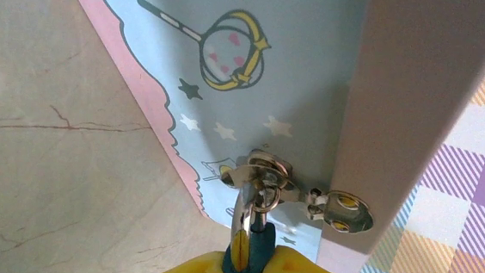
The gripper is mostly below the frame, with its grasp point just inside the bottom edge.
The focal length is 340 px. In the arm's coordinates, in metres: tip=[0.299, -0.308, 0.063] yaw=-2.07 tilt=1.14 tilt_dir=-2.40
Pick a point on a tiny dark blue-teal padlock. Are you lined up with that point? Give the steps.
Tiny dark blue-teal padlock: pixel (242, 272)
Spot straight below the gripper: (118, 214)
Error right in the image ≈ -0.007 m (measured parallel to the ground, though from here the point appears right of the landing spot)
Error up in the image ≈ 0.015 m (measured parallel to the ground, though from here the point appears below the landing spot)
Image right, in the arm's axes = (cos(yaw), sin(yaw)) = (cos(-2.07), sin(-2.07)) = (-0.479, -0.878)
Image up, in the arm's axes = (-sin(yaw), cos(yaw)) = (0.878, -0.479)
Move = error right · image right + error up · image up = -0.007 · (-0.479, -0.878) + 0.015 · (0.878, -0.479) = (0.017, -0.001) m
Goal = tip + move = (0.299, -0.308) + (0.017, -0.001) = (0.316, -0.309) m
Distance to move = √(0.017² + (-0.001)²) = 0.017 m
Lined up (within 0.02 m)? 0.017 < 0.02, so yes
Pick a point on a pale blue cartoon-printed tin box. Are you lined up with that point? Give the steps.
Pale blue cartoon-printed tin box: pixel (253, 12)
Spot straight below the gripper: (118, 214)
Error right in the image ≈ 0.008 m
Error up in the image ≈ 0.068 m
Image right, in the arm's axes = (cos(yaw), sin(yaw)) = (cos(-2.07), sin(-2.07)) = (-0.479, -0.878)
Image up, in the arm's axes = (-sin(yaw), cos(yaw)) = (0.878, -0.479)
Move = error right · image right + error up · image up = 0.008 · (-0.479, -0.878) + 0.068 · (0.878, -0.479) = (0.056, -0.040) m
Goal = tip + move = (0.299, -0.308) + (0.056, -0.040) = (0.355, -0.348) m
Distance to move = √(0.056² + (-0.040)²) = 0.069 m
Lined up (within 0.02 m)? 0.069 ≥ 0.02, so no
